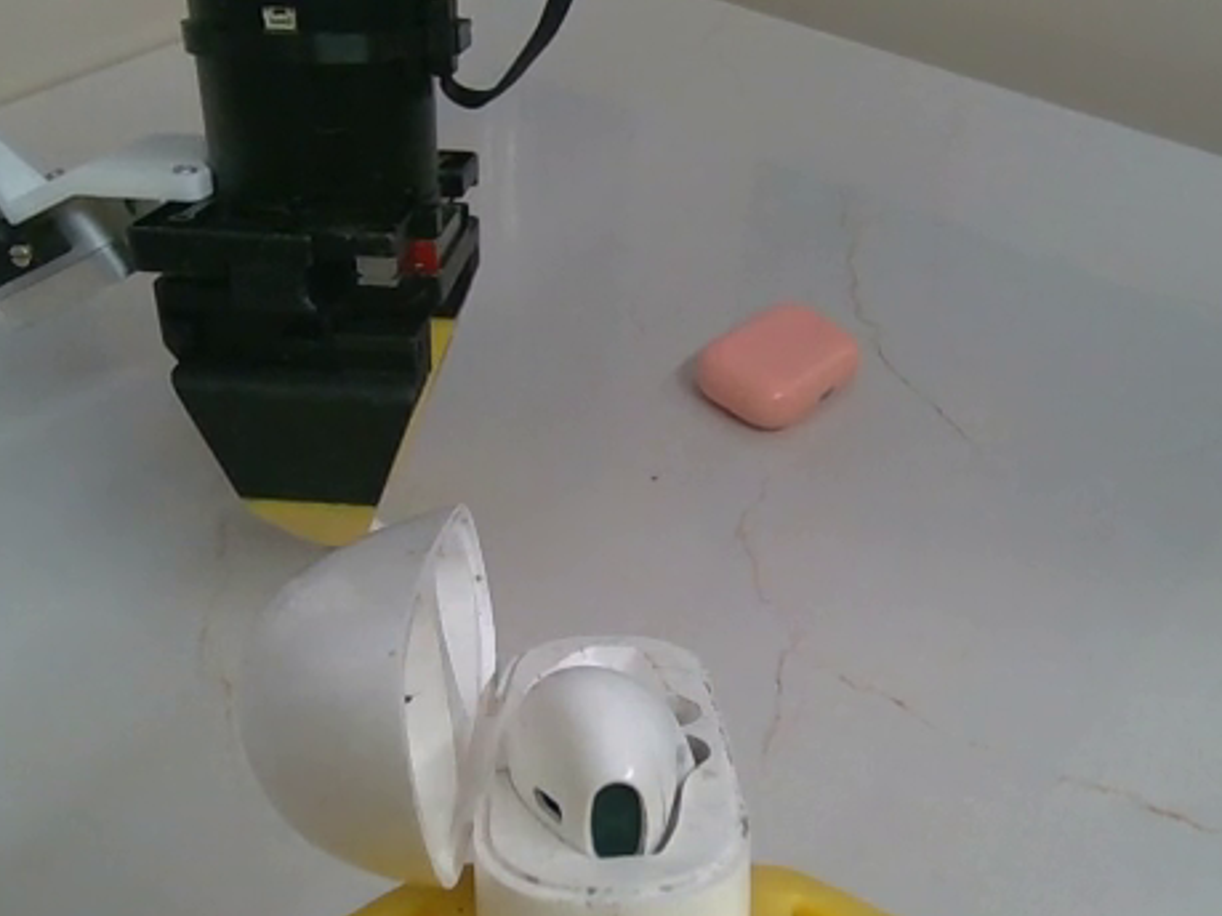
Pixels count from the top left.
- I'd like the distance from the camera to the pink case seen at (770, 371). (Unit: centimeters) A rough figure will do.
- Roughly 37 cm.
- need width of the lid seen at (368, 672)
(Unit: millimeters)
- Something like 18 mm.
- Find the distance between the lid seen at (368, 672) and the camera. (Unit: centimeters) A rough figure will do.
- 7 cm, roughly.
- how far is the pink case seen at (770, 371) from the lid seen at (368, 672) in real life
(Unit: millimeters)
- About 320 mm, straight-line.
